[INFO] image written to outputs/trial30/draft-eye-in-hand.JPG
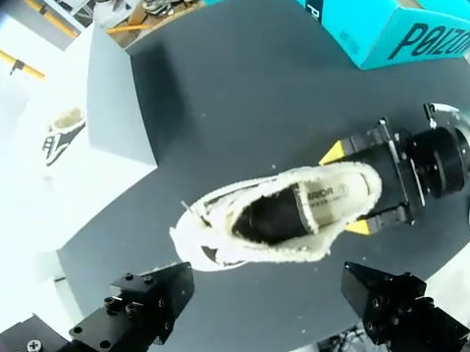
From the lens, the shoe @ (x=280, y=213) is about 20.3 centimetres away.
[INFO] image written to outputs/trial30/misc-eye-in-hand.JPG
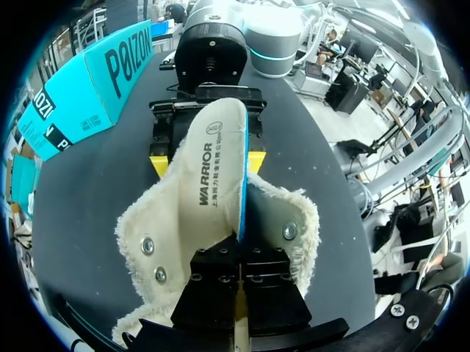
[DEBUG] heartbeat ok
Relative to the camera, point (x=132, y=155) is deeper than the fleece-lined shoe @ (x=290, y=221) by 9.7 centimetres.
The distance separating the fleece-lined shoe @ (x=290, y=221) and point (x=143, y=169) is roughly 18.4 centimetres.
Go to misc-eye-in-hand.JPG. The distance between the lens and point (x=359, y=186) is 73.1 centimetres.
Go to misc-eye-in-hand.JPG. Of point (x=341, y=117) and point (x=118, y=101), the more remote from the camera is point (x=341, y=117).
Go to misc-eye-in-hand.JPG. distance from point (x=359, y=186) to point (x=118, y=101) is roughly 110.3 centimetres
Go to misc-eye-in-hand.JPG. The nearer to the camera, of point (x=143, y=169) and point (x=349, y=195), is point (x=143, y=169).
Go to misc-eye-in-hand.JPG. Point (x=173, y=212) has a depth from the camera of 10.0 centimetres.
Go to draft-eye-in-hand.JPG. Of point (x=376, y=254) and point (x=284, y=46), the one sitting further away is point (x=284, y=46).
